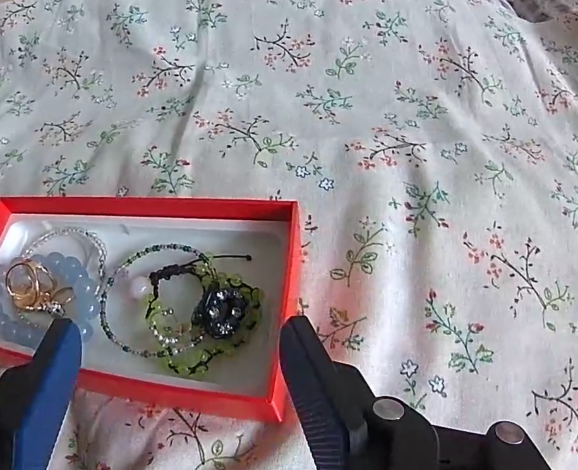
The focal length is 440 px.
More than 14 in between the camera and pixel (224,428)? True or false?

False.

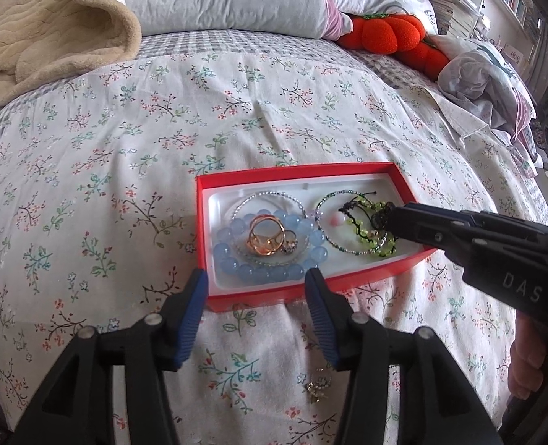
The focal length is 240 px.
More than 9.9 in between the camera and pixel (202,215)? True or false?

False.

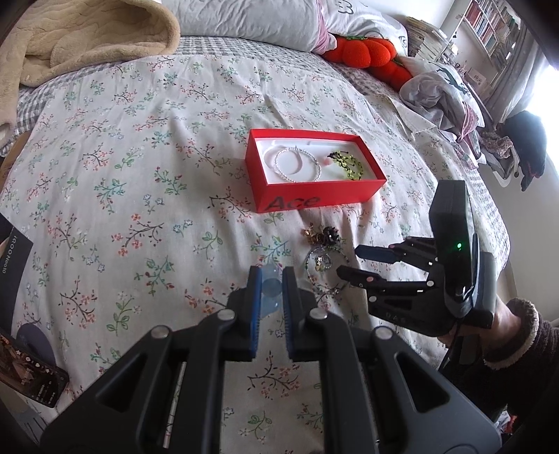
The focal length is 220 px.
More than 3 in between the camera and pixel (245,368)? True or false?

True.

